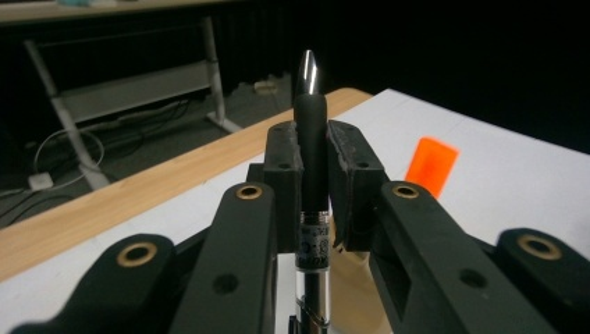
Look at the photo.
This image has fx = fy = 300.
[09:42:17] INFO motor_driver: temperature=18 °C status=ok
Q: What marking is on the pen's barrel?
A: A band of small printed text
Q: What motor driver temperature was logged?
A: The logged motor driver temperature was 18 °C.
Q: Which object lies further away from the lens, the spot at pixel (155, 63) or the black pen located at (311, 131)?
A: spot at pixel (155, 63)
Q: Need depth of the spot at pixel (274, 73) from the camera. [m] Round it. Leave out the unit.
A: 2.43
Q: Which of these two is further from the camera: the spot at pixel (320, 183), the spot at pixel (221, 53)?
A: spot at pixel (221, 53)
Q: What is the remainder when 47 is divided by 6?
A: The remainder is 5.
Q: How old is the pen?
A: I can't tell the pen's age from a photo.
Q: Work out how far the spot at pixel (452, 206) is from the camera's viewpoint. [m] Round it. Leave out the unit.
A: 0.33
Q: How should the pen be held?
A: Grip it gently but firmly around the barrel so it doesn't slip or get crushed.
